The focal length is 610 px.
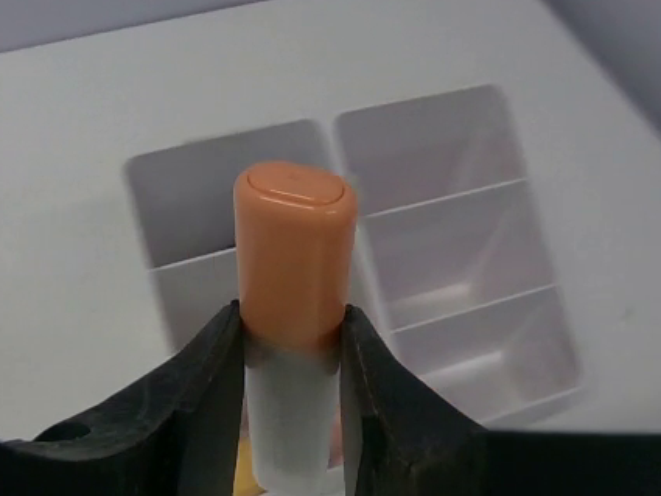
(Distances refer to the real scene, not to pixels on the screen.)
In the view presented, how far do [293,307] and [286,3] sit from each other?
0.465 metres

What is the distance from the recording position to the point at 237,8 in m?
0.524

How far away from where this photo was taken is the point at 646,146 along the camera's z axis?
48.8 cm

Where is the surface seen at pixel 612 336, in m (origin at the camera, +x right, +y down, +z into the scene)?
(0.181, 0.057, 0.396)

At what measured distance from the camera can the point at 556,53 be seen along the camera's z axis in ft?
1.755

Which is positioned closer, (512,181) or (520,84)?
(512,181)

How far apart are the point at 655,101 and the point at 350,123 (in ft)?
1.225

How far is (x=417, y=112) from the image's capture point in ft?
1.018

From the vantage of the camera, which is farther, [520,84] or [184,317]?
[520,84]

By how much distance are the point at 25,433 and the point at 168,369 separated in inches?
10.96

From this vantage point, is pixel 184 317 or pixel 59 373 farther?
pixel 59 373

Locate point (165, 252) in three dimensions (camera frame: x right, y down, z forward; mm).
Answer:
(-90, 3, 332)

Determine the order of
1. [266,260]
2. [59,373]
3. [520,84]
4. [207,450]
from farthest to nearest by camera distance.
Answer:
[520,84] → [59,373] → [266,260] → [207,450]

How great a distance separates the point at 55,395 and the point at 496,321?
0.814 feet

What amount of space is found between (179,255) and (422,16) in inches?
13.16

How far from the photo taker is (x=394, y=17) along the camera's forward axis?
0.538 meters

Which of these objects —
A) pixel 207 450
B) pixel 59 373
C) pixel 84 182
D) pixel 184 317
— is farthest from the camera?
pixel 84 182

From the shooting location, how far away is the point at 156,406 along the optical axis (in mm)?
85

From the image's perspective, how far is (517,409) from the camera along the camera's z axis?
297mm

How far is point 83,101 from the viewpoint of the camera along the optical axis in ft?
1.491

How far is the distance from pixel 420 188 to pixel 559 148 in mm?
166

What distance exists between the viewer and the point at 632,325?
40.2 cm

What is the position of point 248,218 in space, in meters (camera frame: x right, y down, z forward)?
(-0.016, -0.006, 0.121)
